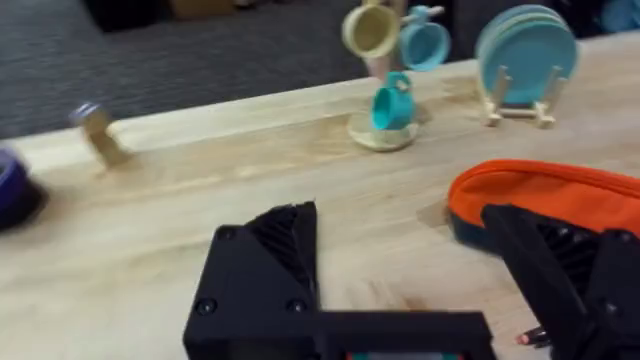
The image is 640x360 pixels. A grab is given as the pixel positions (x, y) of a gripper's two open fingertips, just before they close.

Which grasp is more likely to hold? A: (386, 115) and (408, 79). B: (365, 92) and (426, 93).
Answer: B

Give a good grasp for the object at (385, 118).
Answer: [[369, 97], [422, 91]]

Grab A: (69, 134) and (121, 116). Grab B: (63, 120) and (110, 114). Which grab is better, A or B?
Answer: A

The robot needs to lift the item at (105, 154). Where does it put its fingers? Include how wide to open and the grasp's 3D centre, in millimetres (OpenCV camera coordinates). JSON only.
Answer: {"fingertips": [[72, 129], [119, 126]], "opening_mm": 68, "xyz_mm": [-301, -75, 495]}

